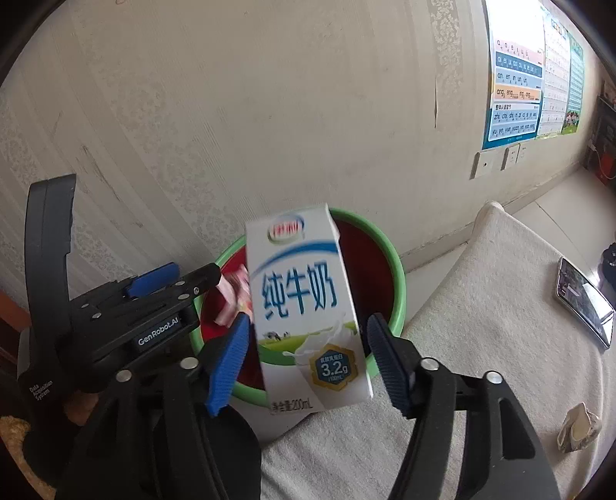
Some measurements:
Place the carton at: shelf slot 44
<question>i need the depth for the white milk carton at (308,311)
Roughly is fine.</question>
<answer>Estimated at 117 mm.</answer>
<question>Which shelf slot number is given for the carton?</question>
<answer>The carton should go in shelf slot 44.</answer>
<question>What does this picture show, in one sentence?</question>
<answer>A black robotic gripper is holding a white milk carton above a green-rimmed round container next to a cloth-covered surface.</answer>
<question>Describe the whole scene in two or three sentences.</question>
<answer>A black gripper holds a white carton with Chinese writing over a round container with a green rim and a red inside. Beside it is a surface covered in pale cloth, with a phone and a small crumpled wrapper on it. Behind are a light patterned wall with colourful posters and a pale tiled floor.</answer>
<question>Guess how far the wall at (270,115) is from the lens. Roughly is fine.</question>
<answer>Somewhere near 292 mm.</answer>
